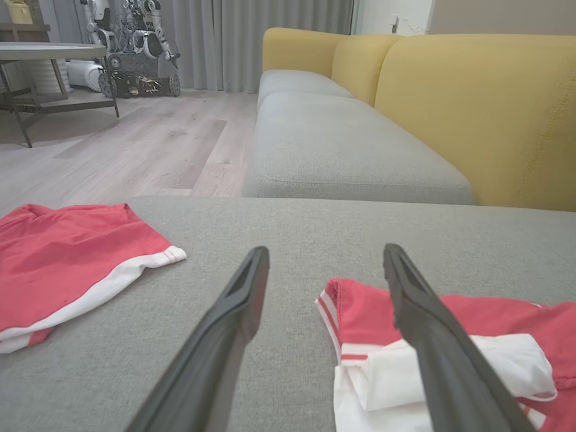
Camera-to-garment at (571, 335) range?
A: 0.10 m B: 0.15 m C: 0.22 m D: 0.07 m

C: 0.22 m

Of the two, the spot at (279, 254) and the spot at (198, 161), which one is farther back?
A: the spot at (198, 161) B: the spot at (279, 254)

A: the spot at (198, 161)

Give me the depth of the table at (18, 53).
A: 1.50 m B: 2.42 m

A: 1.50 m

